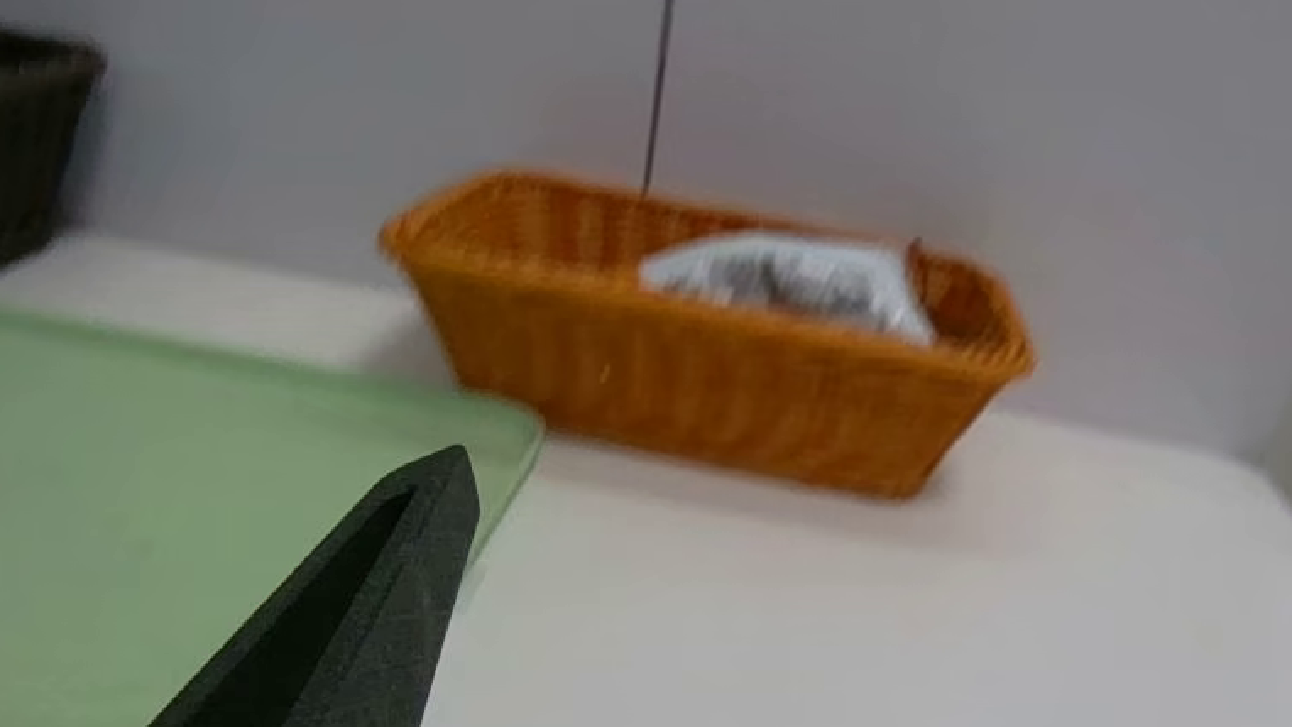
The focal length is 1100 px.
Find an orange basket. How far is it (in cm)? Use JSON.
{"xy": [824, 404], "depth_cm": 48.3}
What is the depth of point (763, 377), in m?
0.476
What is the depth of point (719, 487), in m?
0.500
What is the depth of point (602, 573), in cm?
41.7
